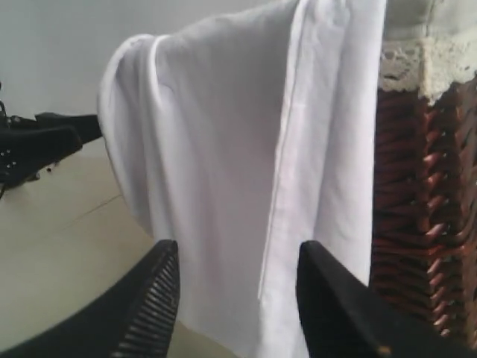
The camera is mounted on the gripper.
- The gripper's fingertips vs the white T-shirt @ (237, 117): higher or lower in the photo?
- lower
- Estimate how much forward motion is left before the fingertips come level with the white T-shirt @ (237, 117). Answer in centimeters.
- 14.8 centimeters
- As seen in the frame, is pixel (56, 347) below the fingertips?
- yes
